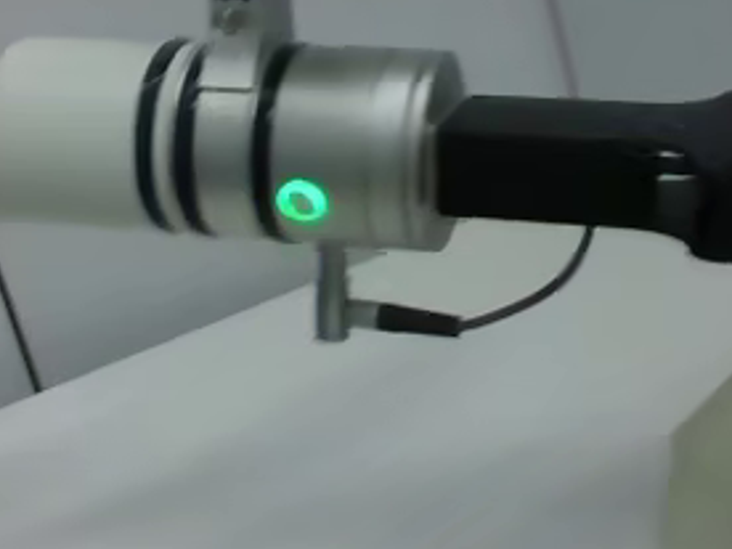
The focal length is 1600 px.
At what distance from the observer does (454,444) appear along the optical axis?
681 millimetres

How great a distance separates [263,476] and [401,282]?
0.221m

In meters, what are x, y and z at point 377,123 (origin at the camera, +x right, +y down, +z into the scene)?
(0.003, -0.042, 0.448)

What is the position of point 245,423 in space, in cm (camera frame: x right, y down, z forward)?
(-5.7, 7.0, 76.3)

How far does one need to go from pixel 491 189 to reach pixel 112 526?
1.024 ft

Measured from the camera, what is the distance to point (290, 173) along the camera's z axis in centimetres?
45.8

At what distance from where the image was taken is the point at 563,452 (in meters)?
0.646

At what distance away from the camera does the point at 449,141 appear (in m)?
0.448

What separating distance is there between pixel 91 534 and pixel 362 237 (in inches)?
11.02

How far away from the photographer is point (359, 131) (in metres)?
0.449

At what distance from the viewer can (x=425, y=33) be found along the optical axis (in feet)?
3.056

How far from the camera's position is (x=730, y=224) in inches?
16.73

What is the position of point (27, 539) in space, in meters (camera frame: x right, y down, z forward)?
(-0.147, 0.115, 0.703)

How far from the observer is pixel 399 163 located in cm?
44.6

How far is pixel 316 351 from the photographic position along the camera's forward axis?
2.713 ft

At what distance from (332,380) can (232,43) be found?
0.343 meters

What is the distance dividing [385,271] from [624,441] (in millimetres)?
299

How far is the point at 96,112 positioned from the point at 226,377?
0.370 m
